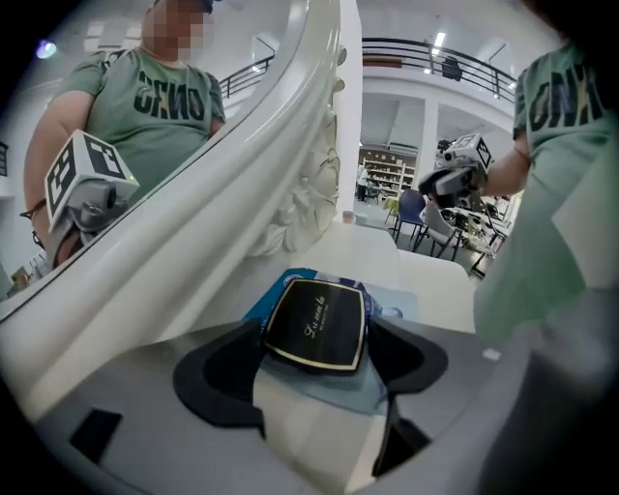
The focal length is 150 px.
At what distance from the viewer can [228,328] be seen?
0.230ft

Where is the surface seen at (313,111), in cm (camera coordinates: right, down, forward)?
(0.2, -11.7, 9.9)

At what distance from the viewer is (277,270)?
143 mm

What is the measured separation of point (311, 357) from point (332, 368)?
0.050ft

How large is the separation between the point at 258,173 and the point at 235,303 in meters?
0.088

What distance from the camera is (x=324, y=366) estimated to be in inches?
3.06

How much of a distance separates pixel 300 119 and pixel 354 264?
177 mm

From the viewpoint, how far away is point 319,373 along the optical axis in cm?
7.9

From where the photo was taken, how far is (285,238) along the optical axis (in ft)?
0.461

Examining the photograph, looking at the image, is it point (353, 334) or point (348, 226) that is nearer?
point (353, 334)

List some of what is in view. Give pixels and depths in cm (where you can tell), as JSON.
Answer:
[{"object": "blue packet", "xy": [392, 308], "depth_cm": 12.5}, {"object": "mirror", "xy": [291, 194]}]

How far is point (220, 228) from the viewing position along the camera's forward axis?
5.5cm

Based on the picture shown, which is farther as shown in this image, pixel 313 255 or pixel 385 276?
pixel 313 255

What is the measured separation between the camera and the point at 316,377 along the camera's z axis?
0.083 m

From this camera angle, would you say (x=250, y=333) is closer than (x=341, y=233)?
Yes

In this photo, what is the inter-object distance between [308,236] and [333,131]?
0.155 m

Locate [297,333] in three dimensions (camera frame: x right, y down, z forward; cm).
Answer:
(-1.0, 6.1, 9.4)

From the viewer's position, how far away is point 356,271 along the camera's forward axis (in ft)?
0.608
